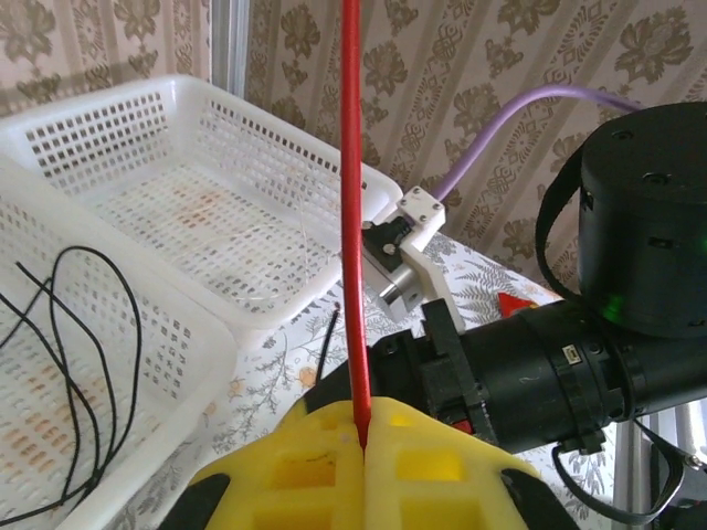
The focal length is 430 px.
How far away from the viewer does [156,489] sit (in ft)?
1.03

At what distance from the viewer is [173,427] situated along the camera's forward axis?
248 mm

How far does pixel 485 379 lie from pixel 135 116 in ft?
1.71

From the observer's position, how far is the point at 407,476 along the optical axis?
7.3cm

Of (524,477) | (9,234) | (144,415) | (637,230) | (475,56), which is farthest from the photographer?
(475,56)

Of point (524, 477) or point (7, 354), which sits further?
point (7, 354)

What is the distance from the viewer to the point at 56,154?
449 mm

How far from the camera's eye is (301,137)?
20.04 inches

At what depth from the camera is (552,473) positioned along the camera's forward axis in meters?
0.40

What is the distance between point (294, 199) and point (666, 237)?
46.1cm

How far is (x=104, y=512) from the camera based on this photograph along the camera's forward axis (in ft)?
0.69

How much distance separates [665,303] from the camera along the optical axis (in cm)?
13.7

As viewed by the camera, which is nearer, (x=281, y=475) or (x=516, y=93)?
(x=281, y=475)

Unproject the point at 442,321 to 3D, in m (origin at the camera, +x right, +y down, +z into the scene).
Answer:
(0.033, 0.021, 0.165)

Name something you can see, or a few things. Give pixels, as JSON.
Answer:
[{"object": "red cable", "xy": [352, 221]}]

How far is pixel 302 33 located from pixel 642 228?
2.019 feet

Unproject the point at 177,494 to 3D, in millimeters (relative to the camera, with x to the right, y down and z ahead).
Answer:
(-133, 169, 315)

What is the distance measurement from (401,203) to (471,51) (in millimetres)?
397
